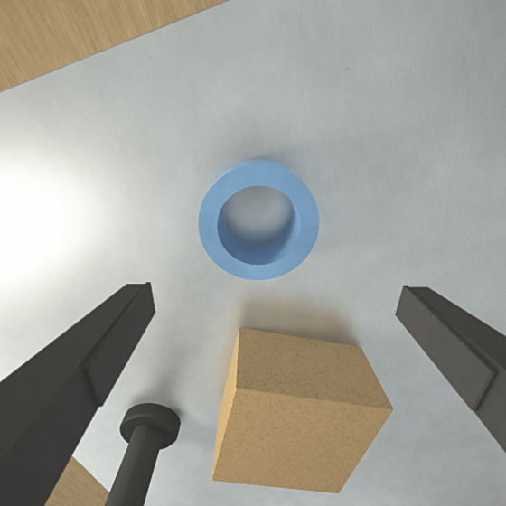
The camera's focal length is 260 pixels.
Before approaching the box at x=296, y=413, how far must I move horizontally and vertically to be lined up (millimeters)?
right by 37, then down by 209
How far is the roll of tape at x=265, y=255 from where the picture was taken (millimeters)? Number only.
271
how much do i slide the jaws over and up or down so they're lined up on the surface at x=368, y=101
Measure in millimeters.
right by 96, then up by 91
How far is the surface at x=6, y=160 displaced sideways from the gripper fingers (millimeters)?
left by 253
Say whether the arm needs to shift left or right to align with the surface at x=228, y=358.
left
